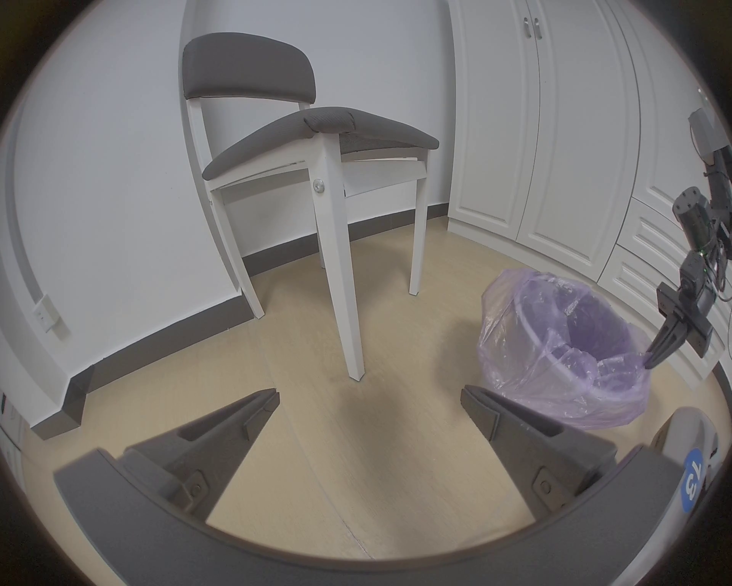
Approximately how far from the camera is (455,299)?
1.944ft

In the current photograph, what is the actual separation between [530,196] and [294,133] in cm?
90.9

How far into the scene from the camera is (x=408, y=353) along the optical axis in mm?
449

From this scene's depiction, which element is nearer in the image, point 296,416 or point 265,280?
point 296,416

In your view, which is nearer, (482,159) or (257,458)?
(257,458)

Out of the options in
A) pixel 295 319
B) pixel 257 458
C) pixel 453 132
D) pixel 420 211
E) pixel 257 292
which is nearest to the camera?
pixel 257 458

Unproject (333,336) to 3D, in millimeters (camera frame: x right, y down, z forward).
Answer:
(-79, 107, 500)

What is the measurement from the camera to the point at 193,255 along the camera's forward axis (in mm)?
388

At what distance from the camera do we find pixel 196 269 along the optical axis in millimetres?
407

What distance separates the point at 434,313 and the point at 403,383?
0.239m

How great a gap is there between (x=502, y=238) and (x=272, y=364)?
1.042 m

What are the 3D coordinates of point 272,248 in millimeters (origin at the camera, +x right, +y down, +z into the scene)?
(-384, -190, 764)

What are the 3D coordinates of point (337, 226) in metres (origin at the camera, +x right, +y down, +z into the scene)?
(-0.029, -0.074, 0.206)

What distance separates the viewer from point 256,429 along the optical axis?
0.069 metres

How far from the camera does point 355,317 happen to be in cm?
29.8

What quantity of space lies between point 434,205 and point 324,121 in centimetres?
125.7

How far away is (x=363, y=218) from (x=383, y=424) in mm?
890

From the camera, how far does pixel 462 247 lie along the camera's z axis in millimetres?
893

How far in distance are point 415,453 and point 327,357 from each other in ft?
0.902

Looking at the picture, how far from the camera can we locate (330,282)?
25.3 centimetres

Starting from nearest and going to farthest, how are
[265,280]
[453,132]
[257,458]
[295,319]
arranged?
[257,458], [295,319], [265,280], [453,132]

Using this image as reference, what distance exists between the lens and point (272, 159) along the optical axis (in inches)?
7.26
